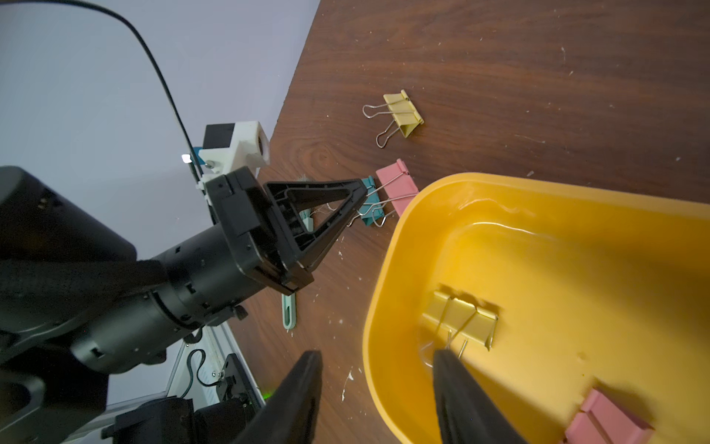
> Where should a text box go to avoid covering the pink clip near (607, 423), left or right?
left
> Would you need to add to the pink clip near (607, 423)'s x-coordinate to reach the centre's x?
no
